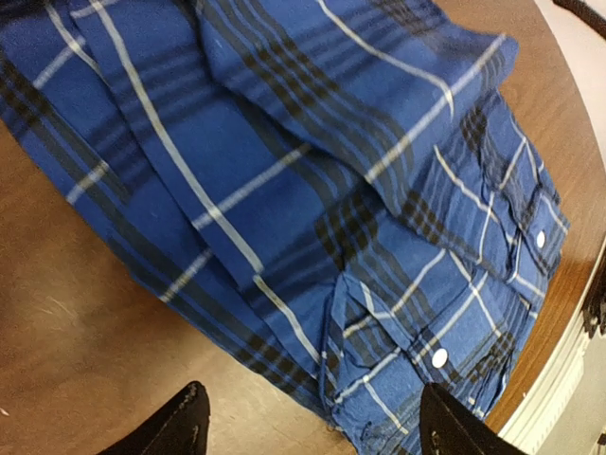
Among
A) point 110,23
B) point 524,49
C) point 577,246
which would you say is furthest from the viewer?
point 577,246

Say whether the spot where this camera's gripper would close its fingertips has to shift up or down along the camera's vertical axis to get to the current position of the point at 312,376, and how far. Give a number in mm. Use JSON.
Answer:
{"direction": "down", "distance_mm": 20}

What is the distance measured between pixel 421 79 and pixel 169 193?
133mm

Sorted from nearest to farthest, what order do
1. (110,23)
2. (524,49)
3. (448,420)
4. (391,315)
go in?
1. (448,420)
2. (110,23)
3. (391,315)
4. (524,49)

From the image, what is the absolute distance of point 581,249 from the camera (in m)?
0.309

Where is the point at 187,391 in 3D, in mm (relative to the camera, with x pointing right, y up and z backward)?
(-37, -46, -83)

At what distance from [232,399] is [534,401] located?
1.076ft

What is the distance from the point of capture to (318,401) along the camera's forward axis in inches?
6.20

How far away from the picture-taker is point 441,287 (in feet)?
0.619

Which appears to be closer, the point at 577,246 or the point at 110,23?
the point at 110,23

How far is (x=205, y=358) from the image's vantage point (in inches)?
5.54

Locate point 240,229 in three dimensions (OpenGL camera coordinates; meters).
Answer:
(-0.028, 0.003, -0.126)

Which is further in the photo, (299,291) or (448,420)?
(299,291)

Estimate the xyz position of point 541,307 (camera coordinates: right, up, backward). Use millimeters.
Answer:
(233, -71, -259)

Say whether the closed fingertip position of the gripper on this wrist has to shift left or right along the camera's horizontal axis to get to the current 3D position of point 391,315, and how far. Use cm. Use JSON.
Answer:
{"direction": "right", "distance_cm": 4.5}

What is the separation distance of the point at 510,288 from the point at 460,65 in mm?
178

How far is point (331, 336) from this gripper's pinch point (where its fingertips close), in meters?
0.066

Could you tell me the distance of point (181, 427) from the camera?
71 mm

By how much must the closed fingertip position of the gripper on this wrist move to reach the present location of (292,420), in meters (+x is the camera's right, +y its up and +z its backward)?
(-0.011, -0.048, -0.063)

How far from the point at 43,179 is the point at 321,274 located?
0.147m

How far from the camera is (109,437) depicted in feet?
0.388

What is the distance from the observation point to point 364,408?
167 mm

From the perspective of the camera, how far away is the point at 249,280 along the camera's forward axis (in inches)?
4.82

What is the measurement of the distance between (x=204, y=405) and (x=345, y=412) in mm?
100

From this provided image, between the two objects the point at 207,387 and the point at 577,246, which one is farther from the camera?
the point at 577,246

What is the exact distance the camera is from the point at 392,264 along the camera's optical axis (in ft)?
0.574

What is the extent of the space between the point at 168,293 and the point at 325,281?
0.251 feet
